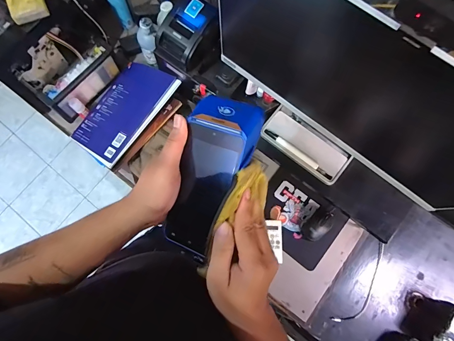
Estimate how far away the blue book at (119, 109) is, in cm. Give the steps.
Edges: (158, 69), (89, 153)
Real size: about 31.1 cm
Size in the image = sqrt((158 - 89)^2 + (153 - 69)^2) = 109 px
Focal length: about 290 px
Distance from the camera = focal length * real size / size in the image = 290 * 31.1 / 109 = 82.7 cm
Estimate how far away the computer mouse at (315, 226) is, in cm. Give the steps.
Edges: (334, 208), (304, 239)
Real size: about 11.7 cm
Size in the image = sqrt((334 - 304)^2 + (239 - 208)^2) = 43 px
Distance from the camera = focal length * real size / size in the image = 290 * 11.7 / 43 = 78.9 cm
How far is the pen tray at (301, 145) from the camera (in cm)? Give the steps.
Edges: (269, 118), (342, 172)
Real size: about 22.4 cm
Size in the image = sqrt((342 - 269)^2 + (172 - 118)^2) = 91 px
Distance from the camera = focal length * real size / size in the image = 290 * 22.4 / 91 = 71.4 cm
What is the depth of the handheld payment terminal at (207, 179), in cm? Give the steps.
Edges: (250, 104), (198, 261)
Real size: about 20.0 cm
Size in the image = sqrt((250 - 198)^2 + (261 - 104)^2) = 165 px
Distance from the camera = focal length * real size / size in the image = 290 * 20.0 / 165 = 35.2 cm
